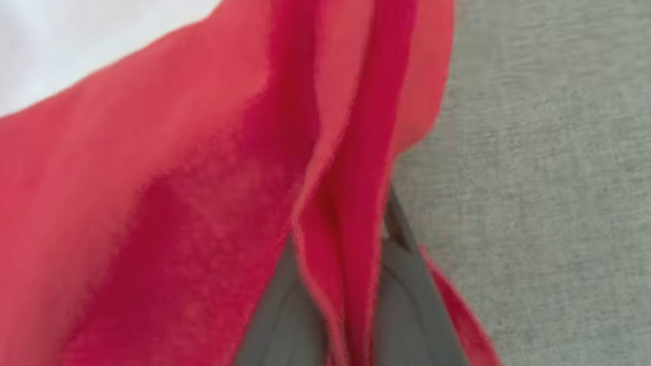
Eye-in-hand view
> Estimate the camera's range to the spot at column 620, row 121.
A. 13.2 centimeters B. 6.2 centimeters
A.
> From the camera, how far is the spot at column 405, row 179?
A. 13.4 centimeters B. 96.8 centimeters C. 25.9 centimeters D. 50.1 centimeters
A.
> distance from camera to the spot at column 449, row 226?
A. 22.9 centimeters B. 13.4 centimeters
B.
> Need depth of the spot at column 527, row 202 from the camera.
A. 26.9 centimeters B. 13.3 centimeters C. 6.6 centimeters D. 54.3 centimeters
B.
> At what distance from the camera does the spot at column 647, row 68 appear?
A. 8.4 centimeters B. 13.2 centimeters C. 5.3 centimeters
B.
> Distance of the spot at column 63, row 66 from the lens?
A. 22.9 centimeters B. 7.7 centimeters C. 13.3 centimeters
C.
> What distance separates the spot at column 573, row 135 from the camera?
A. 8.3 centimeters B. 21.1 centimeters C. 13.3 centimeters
C.
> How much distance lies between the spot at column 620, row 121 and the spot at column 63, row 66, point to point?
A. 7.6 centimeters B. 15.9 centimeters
B.
